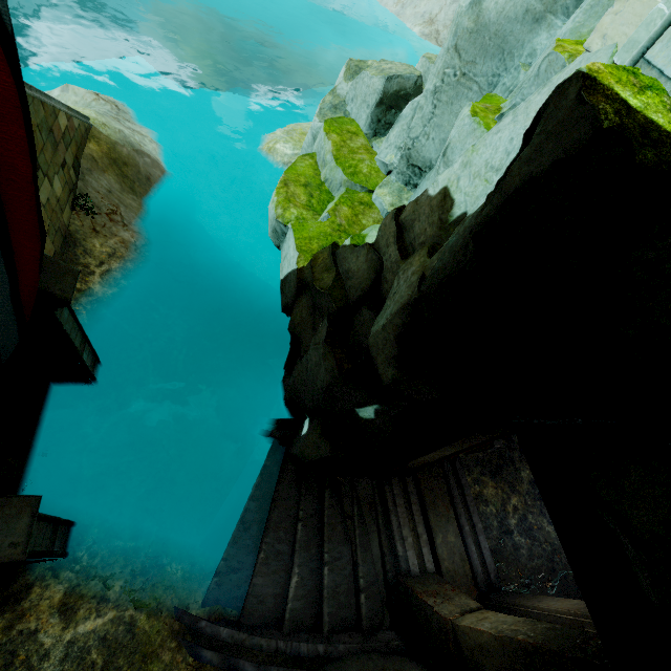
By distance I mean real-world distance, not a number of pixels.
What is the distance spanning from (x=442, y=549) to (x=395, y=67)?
42.6 feet

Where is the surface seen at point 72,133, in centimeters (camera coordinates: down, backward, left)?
(-514, -854, 668)

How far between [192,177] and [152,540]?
11.8 metres

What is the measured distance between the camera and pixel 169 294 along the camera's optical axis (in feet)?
31.9

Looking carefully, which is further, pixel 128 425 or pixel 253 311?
pixel 253 311

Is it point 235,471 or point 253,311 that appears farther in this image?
point 253,311

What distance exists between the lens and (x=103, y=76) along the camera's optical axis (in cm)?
1409

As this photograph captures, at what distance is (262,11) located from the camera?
30.3 meters

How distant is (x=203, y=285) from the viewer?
1036 centimetres

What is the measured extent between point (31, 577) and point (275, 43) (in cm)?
3994

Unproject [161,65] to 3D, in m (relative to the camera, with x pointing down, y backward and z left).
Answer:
(-22.52, -27.98, 14.47)

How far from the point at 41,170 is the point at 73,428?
18.2ft

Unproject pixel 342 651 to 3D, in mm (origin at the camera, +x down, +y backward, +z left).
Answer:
(5197, -5516, -112)

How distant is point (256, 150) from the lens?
1424cm

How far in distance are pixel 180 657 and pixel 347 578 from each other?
301 centimetres

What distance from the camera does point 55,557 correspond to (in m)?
5.56

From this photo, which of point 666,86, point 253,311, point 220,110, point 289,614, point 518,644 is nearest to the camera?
point 666,86

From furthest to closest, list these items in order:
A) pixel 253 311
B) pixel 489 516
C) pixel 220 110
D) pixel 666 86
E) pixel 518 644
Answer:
pixel 220 110 → pixel 253 311 → pixel 489 516 → pixel 518 644 → pixel 666 86

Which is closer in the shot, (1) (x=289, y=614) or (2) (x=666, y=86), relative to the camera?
(2) (x=666, y=86)

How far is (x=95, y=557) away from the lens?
617cm

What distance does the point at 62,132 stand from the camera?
7.97m

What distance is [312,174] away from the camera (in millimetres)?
10219

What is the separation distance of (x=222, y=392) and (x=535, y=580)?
7987 millimetres
